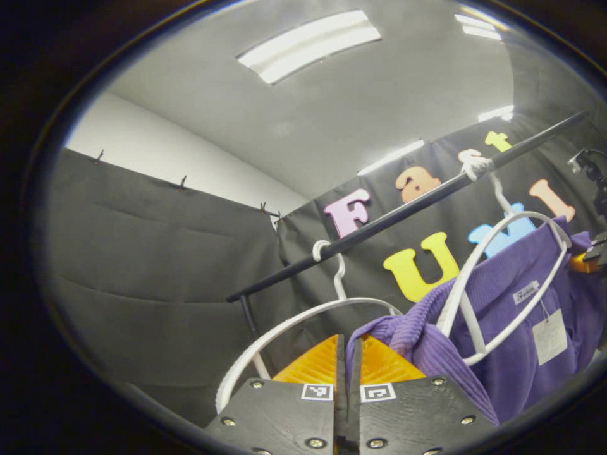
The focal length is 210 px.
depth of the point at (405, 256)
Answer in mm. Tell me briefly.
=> Seen from the camera, the point at (405, 256) lies at a depth of 768 mm.
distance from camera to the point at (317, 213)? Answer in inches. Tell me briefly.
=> The z-distance from the camera to the point at (317, 213) is 47.9 in.
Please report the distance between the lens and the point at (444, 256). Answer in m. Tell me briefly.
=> The z-distance from the camera to the point at (444, 256) is 0.665 m.
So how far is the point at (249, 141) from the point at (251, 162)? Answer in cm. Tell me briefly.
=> Straight-line distance, the point at (249, 141) to the point at (251, 162): 32.2 cm.
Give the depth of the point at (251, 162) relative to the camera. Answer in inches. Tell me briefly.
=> The depth of the point at (251, 162) is 85.8 in.
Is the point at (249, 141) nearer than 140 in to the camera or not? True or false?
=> true
